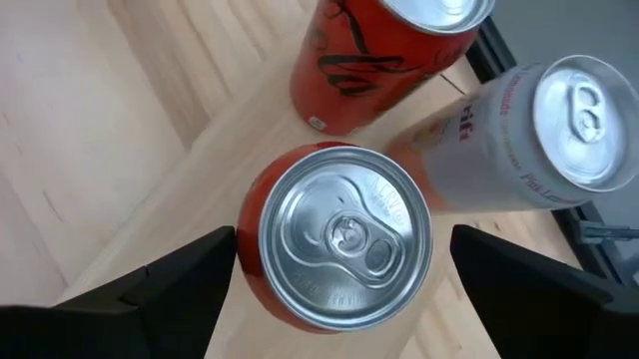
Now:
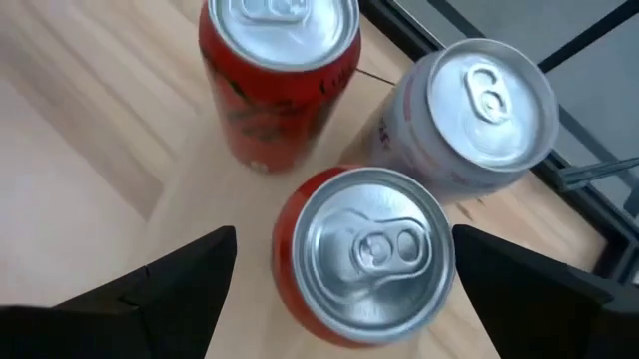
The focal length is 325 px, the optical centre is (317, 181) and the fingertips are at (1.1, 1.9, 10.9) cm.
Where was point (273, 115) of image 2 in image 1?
[377, 68]
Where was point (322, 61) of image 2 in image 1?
[449, 30]
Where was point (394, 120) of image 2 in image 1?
[486, 111]
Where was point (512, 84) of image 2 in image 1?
[609, 112]
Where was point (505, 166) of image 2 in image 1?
[583, 184]
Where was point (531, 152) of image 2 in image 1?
[607, 180]
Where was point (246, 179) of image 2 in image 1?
[296, 133]
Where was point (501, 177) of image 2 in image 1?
[576, 194]
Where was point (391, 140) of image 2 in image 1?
[475, 130]
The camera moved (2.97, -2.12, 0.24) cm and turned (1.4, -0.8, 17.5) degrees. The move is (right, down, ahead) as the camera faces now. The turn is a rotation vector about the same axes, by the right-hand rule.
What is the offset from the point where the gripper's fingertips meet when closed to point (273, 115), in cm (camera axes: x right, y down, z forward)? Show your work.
Match in image 1: (377, 68)
Lens distortion: small
With the camera's turn undone = (377, 68) rotated by (-1.4, 0.8, -17.5) degrees = (346, 63)
Shift in x = 346 - 273 = 73 px
Pixels from centre = 346 - 317 = 29 px
Depth = (focal length × move right - pixels from centre × move ahead) / shift = (325 × 2.97 - 29 × 0.24) / 73 = (965.25 - 6.96) / 73 = 958.29 / 73 = 13.1 cm
Right of the camera = (x - centre x) × depth / focal length = (273 - 317) × 13.1 / 325 = -1.8 cm
Down from the camera = (y - centre y) × depth / focal length = (115 - 181) × 13.1 / 325 = -2.7 cm
Offset = (right, down, depth) - fingertips = (-1.8, -2.7, 13.1) - (1.1, 1.9, 10.9) = (-2.9, -4.6, 2.2) cm
Is that point where the fingertips would close? no
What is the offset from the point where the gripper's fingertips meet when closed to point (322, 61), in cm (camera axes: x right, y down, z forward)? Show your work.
Match in image 1: (449, 30)
Lens distortion: small
With the camera's turn undone = (449, 30) rotated by (-1.4, 0.8, -17.5) degrees = (403, 6)
Shift in x = 403 - 322 = 81 px
Pixels from centre = 403 - 317 = 86 px
Depth = (focal length × move right - pixels from centre × move ahead) / shift = (325 × 2.97 - 86 × 0.24) / 81 = (965.25 - 20.64) / 81 = 944.61 / 81 = 11.7 cm
Right of the camera = (x - centre x) × depth / focal length = (322 - 317) × 11.7 / 325 = 0.2 cm
Down from the camera = (y - centre y) × depth / focal length = (61 - 181) × 11.7 / 325 = -4.3 cm
Offset = (right, down, depth) - fingertips = (0.2, -4.3, 11.7) - (1.1, 1.9, 10.9) = (-0.9, -6.2, 0.8) cm
Is that point where the fingertips would close? no
